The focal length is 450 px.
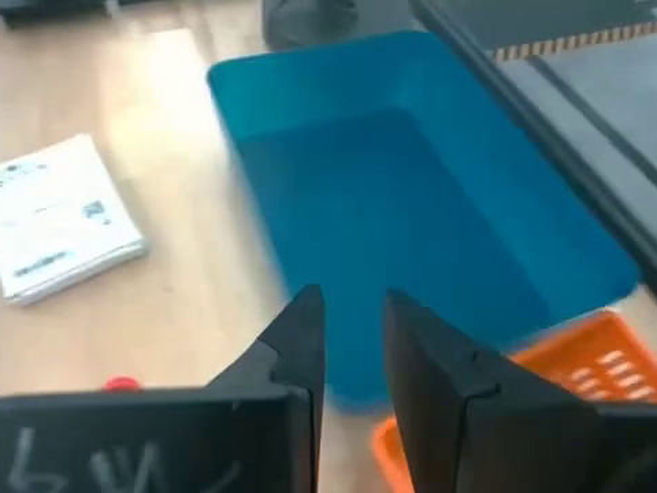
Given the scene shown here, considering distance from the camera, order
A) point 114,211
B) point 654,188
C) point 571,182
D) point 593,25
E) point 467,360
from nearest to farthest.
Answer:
point 467,360, point 114,211, point 571,182, point 654,188, point 593,25

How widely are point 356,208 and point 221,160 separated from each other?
0.12m

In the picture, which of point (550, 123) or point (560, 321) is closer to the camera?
point (560, 321)

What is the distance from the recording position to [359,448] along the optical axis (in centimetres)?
24.6

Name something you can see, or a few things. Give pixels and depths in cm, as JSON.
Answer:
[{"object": "blue bin", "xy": [416, 192], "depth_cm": 35.0}]

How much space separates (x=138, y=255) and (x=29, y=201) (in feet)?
0.28

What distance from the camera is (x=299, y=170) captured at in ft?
1.16

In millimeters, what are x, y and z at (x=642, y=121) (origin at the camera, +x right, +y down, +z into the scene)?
(1307, -521, 1847)

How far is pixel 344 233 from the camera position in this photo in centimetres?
32.4

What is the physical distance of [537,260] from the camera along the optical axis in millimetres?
300

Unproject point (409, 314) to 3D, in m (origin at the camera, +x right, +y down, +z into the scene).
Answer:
(0.016, 0.014, 0.090)

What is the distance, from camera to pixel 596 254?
258 mm

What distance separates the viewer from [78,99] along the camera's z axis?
0.38 meters

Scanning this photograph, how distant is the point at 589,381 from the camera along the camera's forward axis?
0.25 meters

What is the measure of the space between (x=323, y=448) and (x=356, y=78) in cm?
28.2

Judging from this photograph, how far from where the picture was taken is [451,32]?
17.47 inches

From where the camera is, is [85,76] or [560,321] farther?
[85,76]

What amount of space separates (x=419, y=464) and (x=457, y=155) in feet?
1.02
